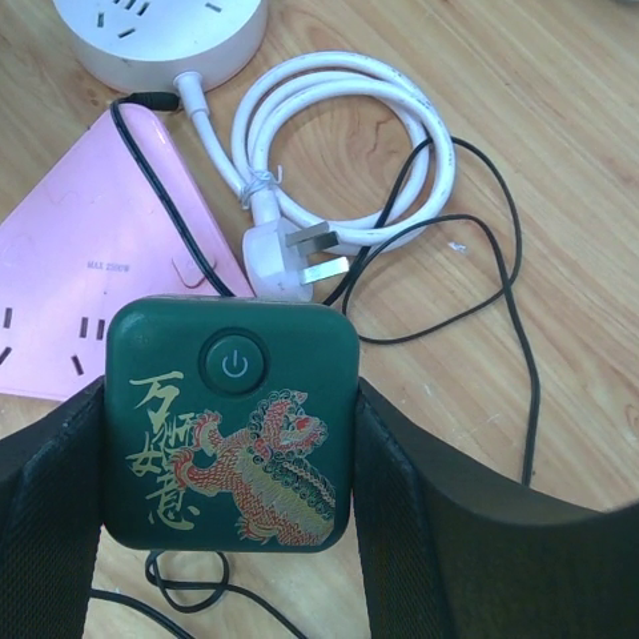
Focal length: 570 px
### Toward the pink triangular power strip: must the green charger shift left or right in the frame?
(A) right
(B) left
B

### is the green charger more than 8 cm across
(A) Yes
(B) No
B

### If the robot picked up the pink triangular power strip, which way would it have to carry it in the image to reach the green charger, down or up?
(A) down
(B) up
A

### To end up at the green charger, does the pink triangular power strip have to move farther from the camera or closer to it?
(A) farther
(B) closer
B

